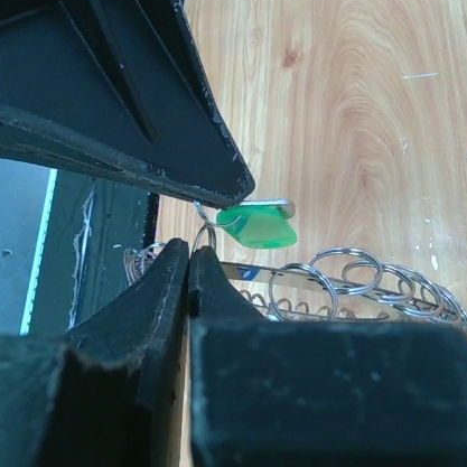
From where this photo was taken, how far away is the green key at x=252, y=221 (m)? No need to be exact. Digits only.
0.16
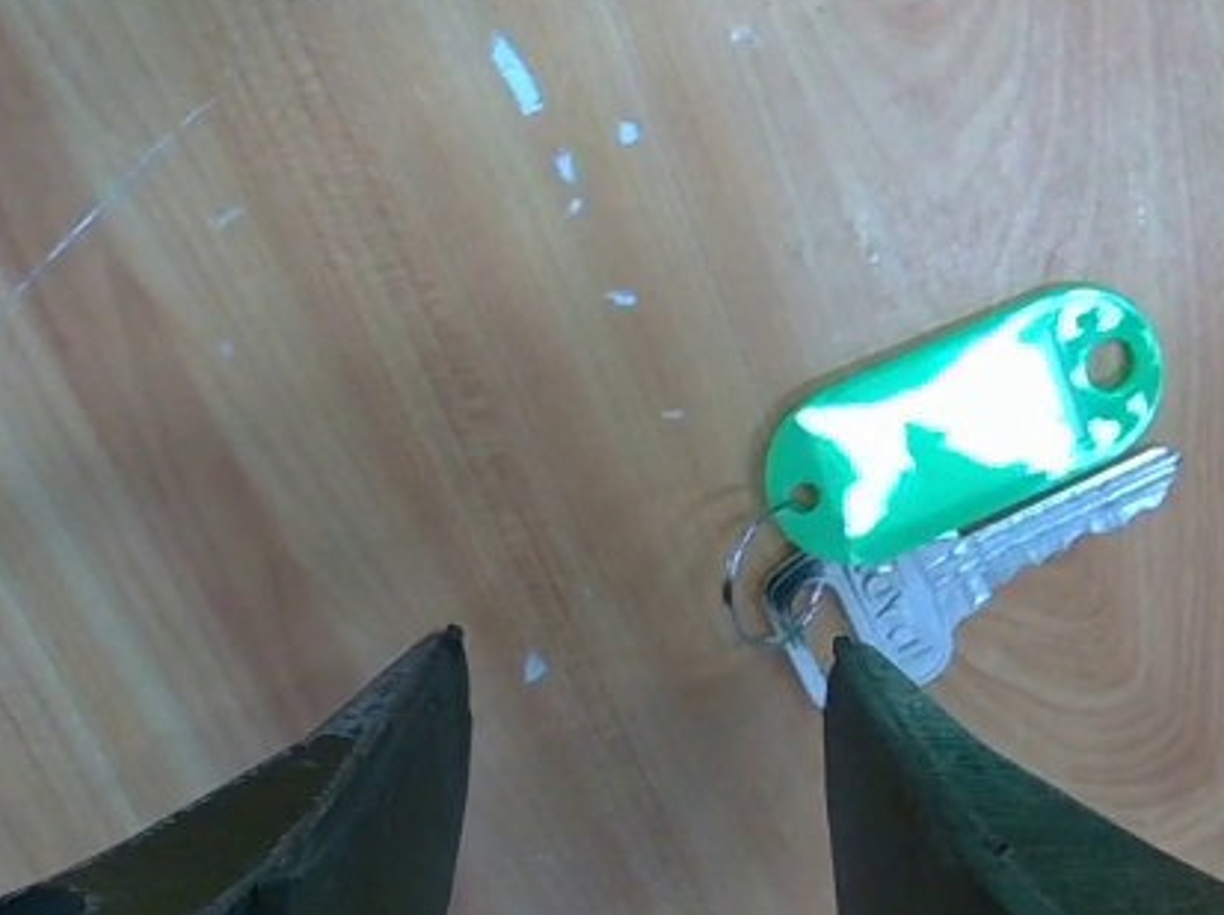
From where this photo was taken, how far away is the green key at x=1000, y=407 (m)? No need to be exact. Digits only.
0.15
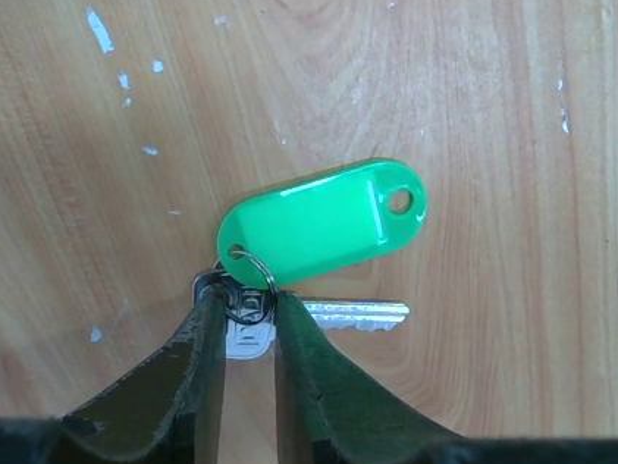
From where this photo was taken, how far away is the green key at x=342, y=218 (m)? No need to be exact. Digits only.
0.14
